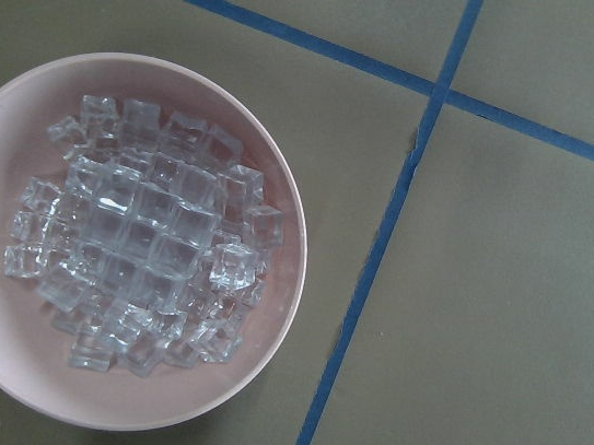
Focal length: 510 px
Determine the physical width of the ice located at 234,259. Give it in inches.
1.0 inches, roughly.

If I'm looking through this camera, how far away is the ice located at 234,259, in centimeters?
The camera is 31.9 centimeters from the ice located at 234,259.

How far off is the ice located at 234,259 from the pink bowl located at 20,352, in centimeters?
It's about 13.9 centimeters.

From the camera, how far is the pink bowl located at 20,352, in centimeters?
Approximately 30.4 centimeters.

